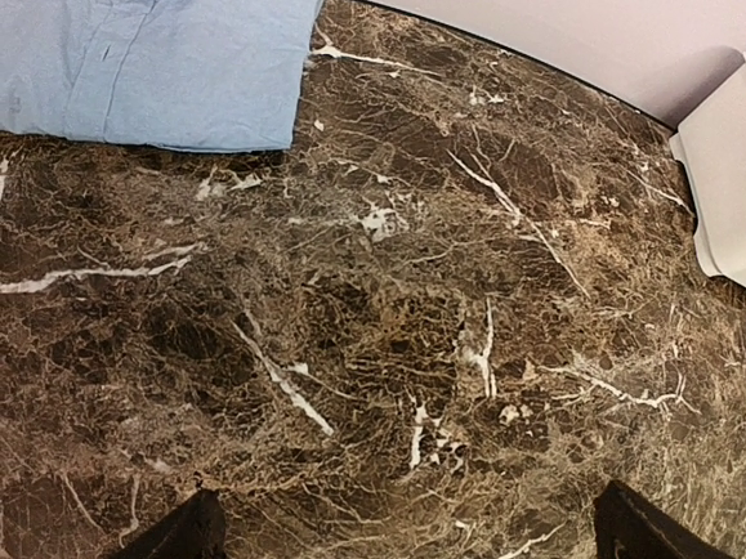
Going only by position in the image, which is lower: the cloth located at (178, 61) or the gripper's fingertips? The gripper's fingertips are lower in the image.
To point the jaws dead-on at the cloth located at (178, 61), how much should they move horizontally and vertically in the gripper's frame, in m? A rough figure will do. Go 0.15m to the left and 0.12m up.
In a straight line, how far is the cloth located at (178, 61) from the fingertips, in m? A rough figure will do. It's 0.29m.
